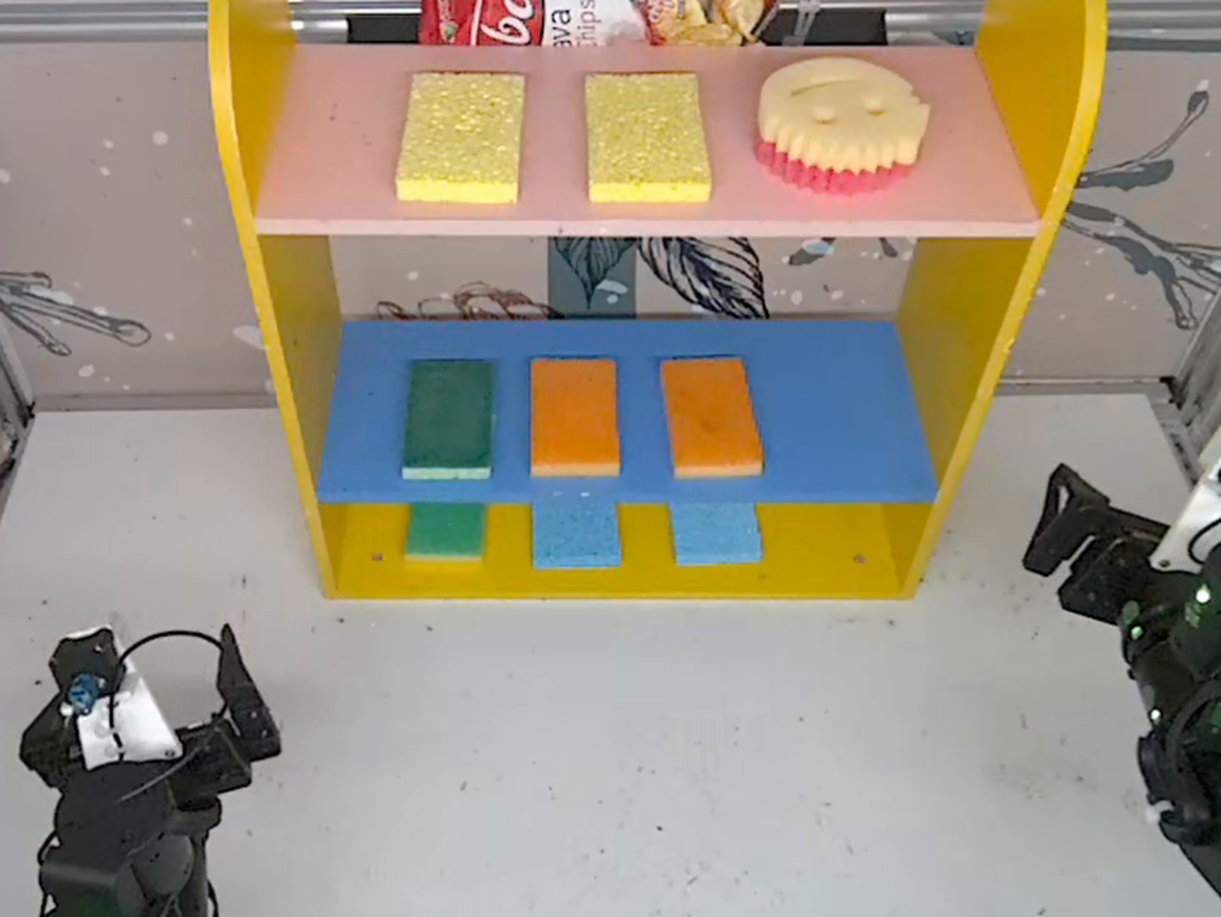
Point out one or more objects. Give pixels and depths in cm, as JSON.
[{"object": "dark green sponge", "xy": [447, 402], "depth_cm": 100.5}, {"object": "pale yellow sponge", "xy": [575, 399], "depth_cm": 101.5}, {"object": "orange sponge", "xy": [713, 425], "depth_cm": 99.8}, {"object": "yellow shelf with coloured boards", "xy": [553, 377], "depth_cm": 102.5}]
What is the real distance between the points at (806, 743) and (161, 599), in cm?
56.2
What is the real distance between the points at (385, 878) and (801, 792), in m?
0.32
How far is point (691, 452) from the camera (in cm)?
99.6
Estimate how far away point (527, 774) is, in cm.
97.1
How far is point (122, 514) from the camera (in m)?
1.15
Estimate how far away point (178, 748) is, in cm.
72.0
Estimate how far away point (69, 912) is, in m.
0.61
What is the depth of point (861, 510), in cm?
111.7
